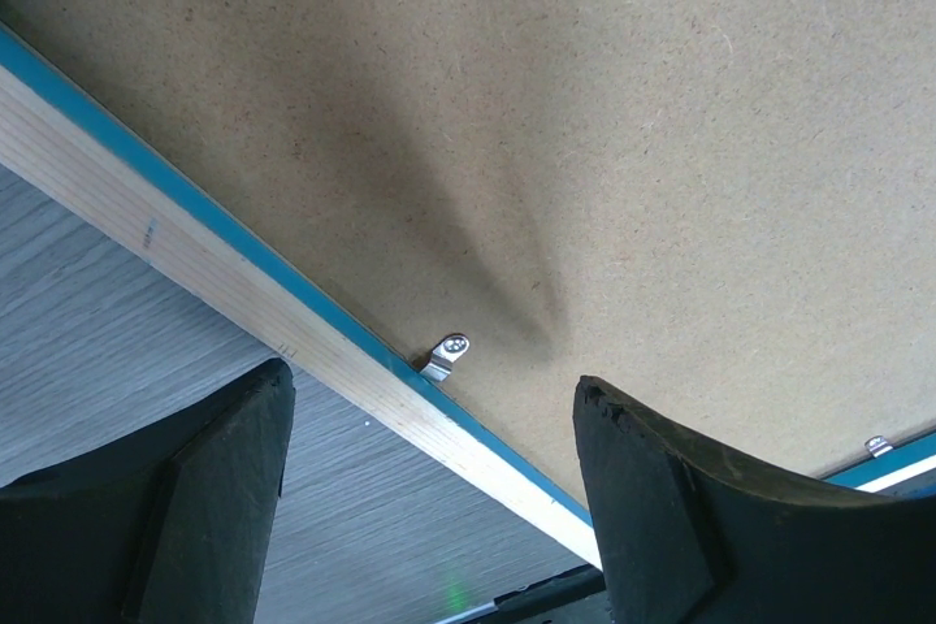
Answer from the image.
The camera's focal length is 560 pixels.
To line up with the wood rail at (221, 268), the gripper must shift left.
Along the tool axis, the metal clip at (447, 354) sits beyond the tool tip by 1.4 centimeters.
